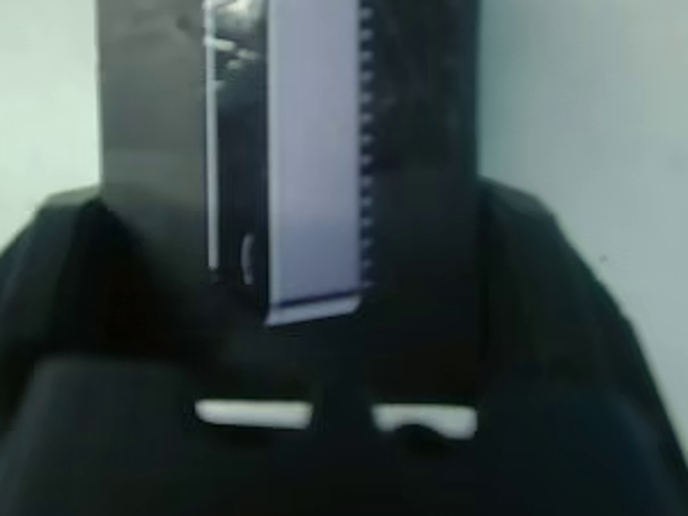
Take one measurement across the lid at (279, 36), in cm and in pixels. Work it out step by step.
Physical size ≈ 5.1 cm
Endpoints: (99, 36), (478, 36)
Size in the image = 478 - 99 = 379 px
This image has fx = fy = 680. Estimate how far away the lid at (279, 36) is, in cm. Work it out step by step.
Depth = focal length · physical size / size in the image = 680 · 5.1 / 379 = 9.2 cm
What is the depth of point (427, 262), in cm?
9.2
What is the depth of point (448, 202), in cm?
9.2
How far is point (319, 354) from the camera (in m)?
0.094
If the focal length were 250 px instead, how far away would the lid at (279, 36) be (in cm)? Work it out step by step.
Depth = focal length · physical size / size in the image = 250 · 5.1 / 379 = 3.4 cm
